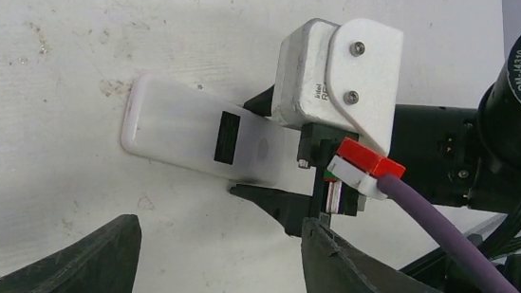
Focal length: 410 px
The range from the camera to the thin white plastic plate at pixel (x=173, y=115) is 287 mm.
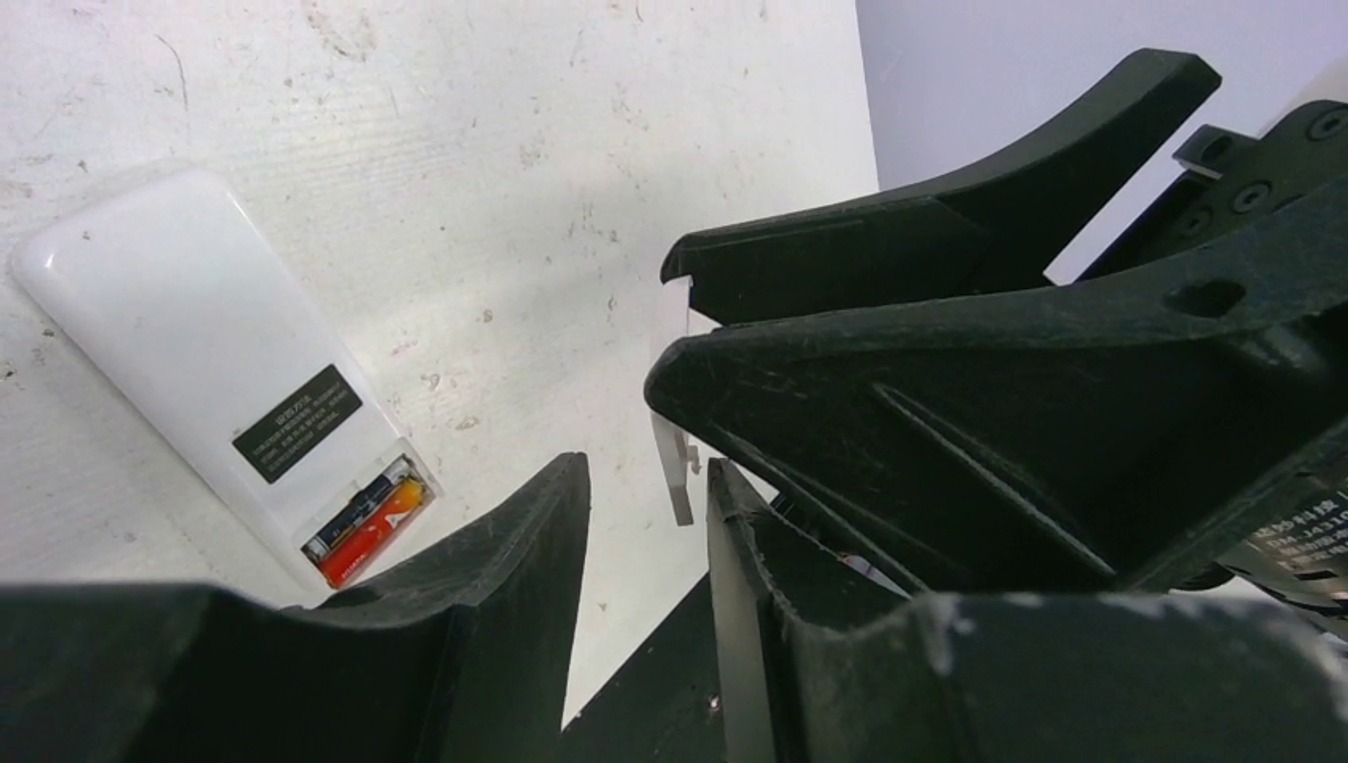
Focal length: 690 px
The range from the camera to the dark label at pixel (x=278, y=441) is 201 mm.
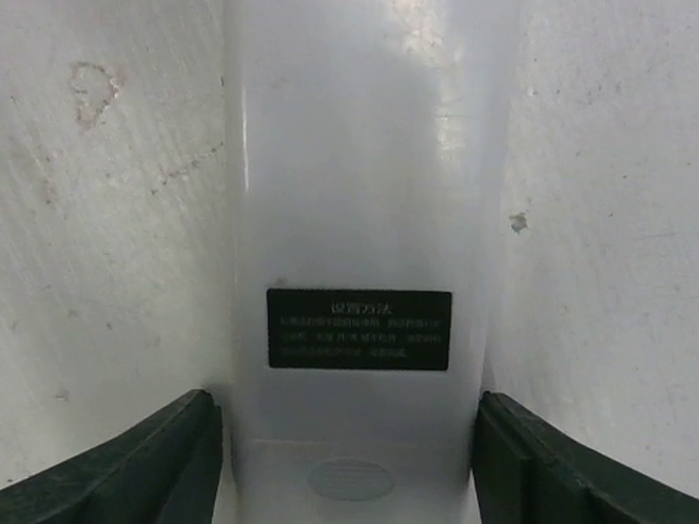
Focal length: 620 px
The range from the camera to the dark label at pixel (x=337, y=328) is 127 mm.
